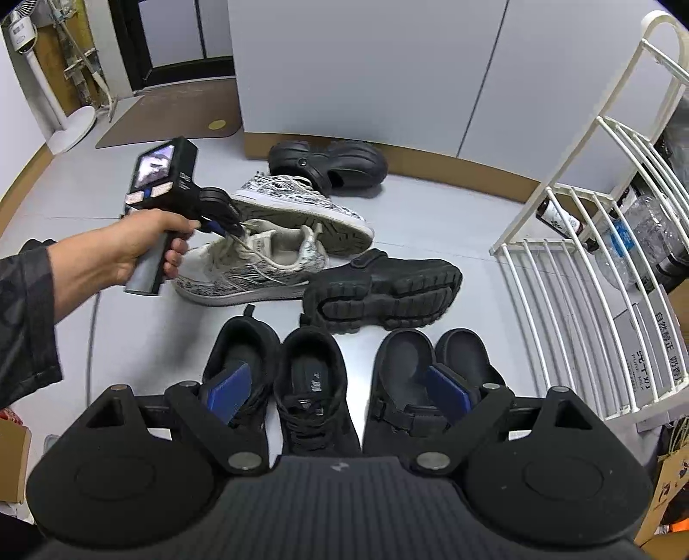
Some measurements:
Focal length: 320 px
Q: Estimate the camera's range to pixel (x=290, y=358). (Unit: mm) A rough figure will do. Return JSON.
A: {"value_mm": 445}
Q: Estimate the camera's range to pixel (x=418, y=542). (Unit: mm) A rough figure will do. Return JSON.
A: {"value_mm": 37}
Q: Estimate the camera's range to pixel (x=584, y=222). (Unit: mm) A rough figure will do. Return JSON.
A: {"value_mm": 669}
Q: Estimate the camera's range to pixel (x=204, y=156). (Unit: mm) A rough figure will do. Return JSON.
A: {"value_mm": 744}
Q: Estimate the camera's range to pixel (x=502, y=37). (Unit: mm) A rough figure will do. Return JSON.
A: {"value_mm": 373}
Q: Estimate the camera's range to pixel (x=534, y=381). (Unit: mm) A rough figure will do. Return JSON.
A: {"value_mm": 514}
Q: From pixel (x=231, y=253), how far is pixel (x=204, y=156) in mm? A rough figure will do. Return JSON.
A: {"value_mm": 436}
